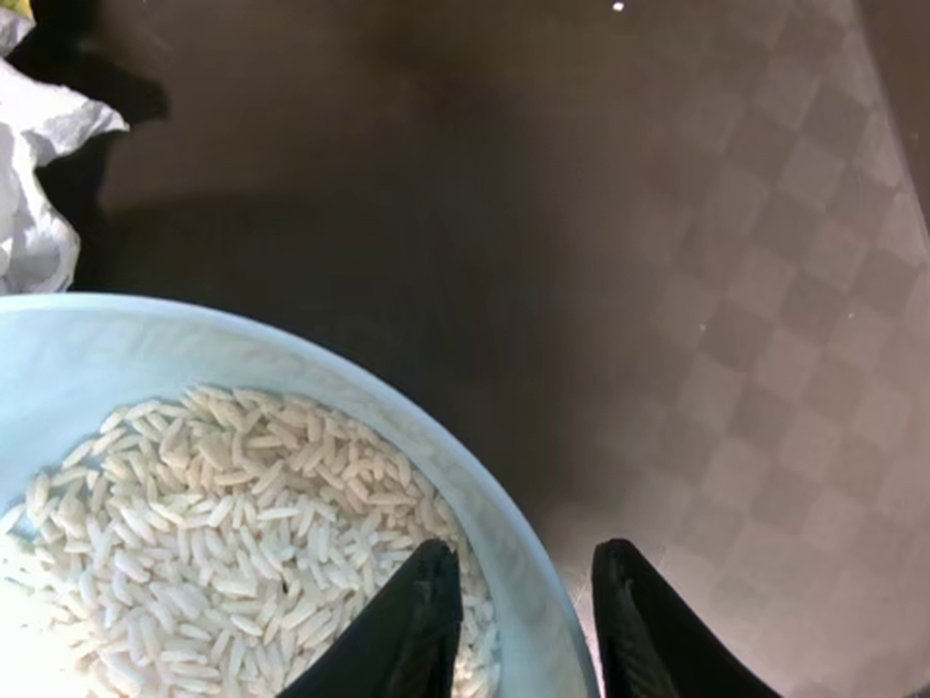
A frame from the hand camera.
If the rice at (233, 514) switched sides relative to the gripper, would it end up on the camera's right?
yes
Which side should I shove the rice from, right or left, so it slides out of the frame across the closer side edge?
right
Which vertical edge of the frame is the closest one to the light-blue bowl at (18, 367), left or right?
left
